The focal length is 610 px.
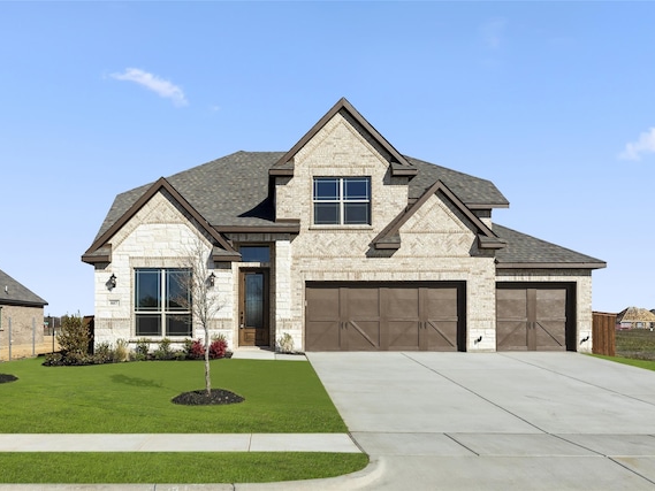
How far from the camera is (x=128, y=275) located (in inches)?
931

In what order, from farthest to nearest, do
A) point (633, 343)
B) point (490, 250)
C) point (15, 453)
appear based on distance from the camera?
point (633, 343) > point (490, 250) > point (15, 453)

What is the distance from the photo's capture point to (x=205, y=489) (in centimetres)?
785

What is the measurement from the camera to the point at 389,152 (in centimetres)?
2513

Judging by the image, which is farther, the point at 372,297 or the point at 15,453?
the point at 372,297

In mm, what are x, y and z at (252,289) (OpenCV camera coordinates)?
(-3128, 1831, 25667)

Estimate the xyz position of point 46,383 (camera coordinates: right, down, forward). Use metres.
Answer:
(-7.78, 3.83, 17.14)

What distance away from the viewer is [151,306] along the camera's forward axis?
23.7m

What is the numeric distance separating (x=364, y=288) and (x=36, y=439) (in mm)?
16100

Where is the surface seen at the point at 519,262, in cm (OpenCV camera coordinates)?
(810, 73, 2554)

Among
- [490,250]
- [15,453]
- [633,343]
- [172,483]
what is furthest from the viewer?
[633,343]

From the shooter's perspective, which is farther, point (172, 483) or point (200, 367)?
point (200, 367)

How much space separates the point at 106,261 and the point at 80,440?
13.9 meters

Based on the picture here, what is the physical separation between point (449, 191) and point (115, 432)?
17232mm

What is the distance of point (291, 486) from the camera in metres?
8.01

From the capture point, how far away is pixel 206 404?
13.8 meters

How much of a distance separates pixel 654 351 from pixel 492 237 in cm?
2192

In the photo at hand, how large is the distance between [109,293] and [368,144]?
11.9 m

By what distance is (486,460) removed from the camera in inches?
379

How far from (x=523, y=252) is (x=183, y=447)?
66.1 feet

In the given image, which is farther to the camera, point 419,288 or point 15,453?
point 419,288

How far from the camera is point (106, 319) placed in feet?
77.4

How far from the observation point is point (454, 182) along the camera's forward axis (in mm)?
29773
